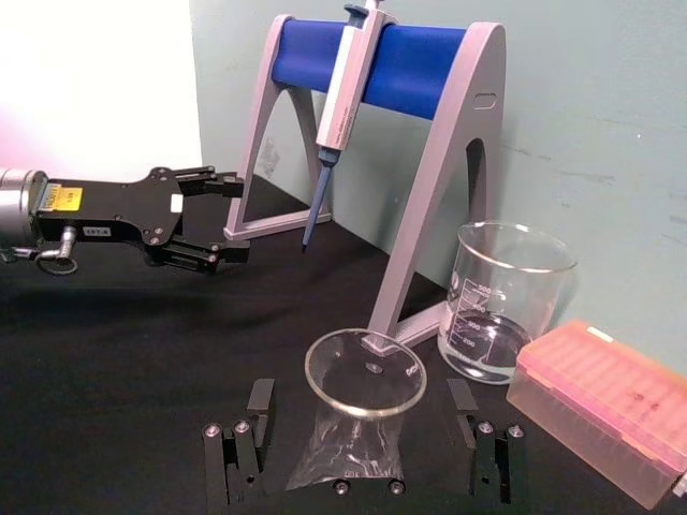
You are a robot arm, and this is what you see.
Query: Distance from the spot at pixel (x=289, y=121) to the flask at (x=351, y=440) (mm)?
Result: 626
